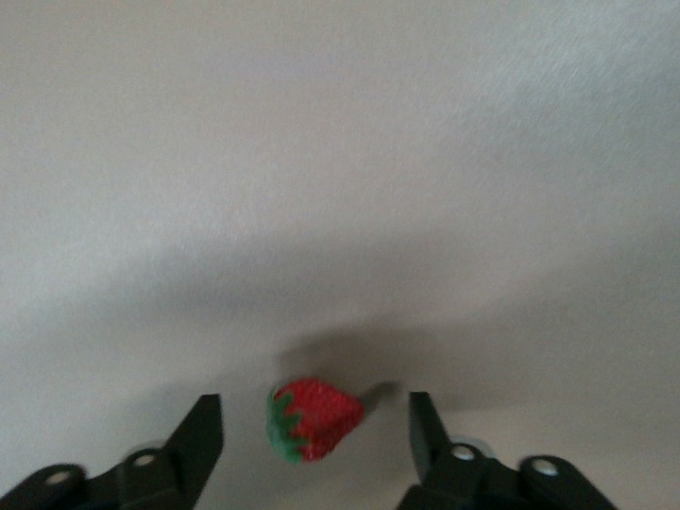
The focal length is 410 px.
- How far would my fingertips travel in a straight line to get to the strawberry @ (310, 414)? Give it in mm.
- roughly 4mm
